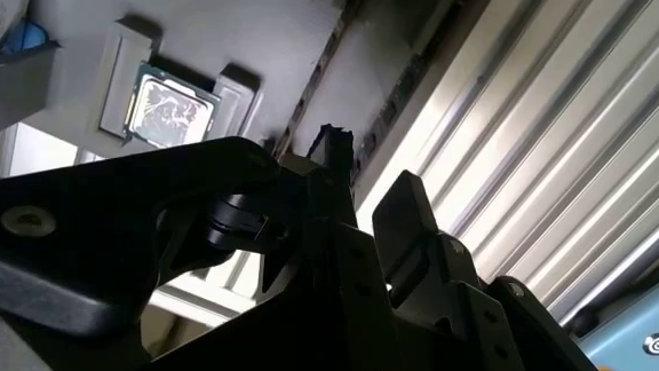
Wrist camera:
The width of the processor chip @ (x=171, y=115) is 1.4 inches.
